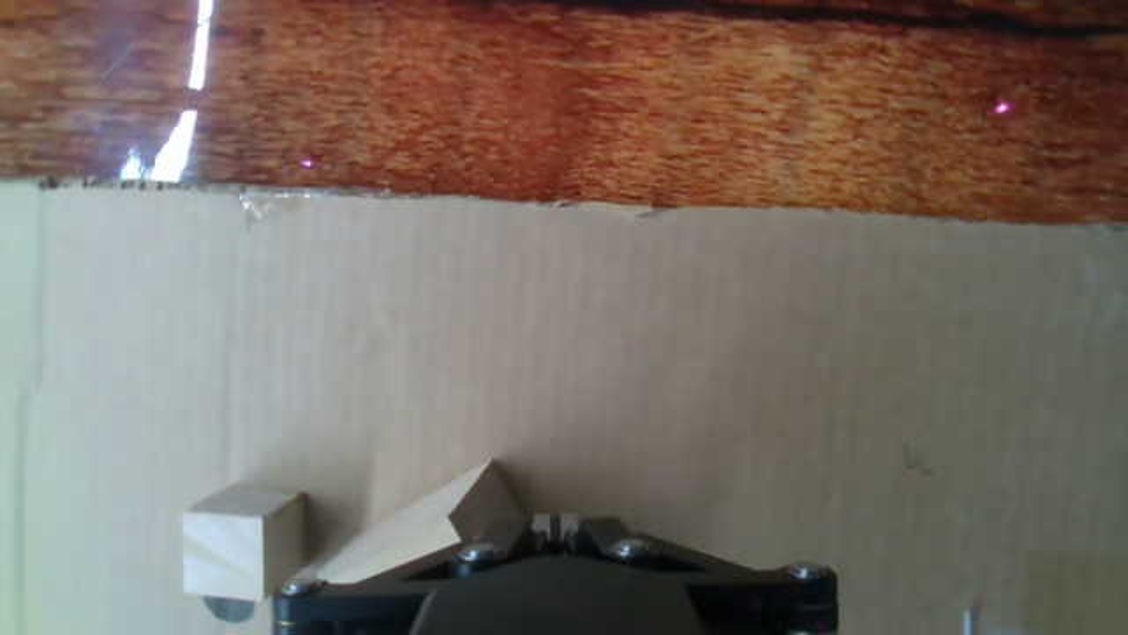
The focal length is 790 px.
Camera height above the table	27.8 centimeters
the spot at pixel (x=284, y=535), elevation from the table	1.6 centimeters
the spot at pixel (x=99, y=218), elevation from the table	0.0 centimeters
